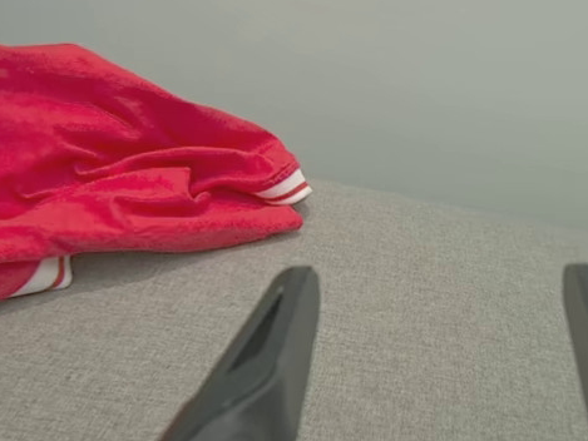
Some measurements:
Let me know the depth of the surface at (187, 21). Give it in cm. ~71.5 cm
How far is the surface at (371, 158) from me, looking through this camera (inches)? ~29.0 in
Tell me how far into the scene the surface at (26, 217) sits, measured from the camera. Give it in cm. ~30.0 cm
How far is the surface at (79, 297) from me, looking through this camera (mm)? ~305 mm
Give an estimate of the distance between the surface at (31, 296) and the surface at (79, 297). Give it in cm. ~1.9 cm
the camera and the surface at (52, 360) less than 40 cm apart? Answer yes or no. Yes
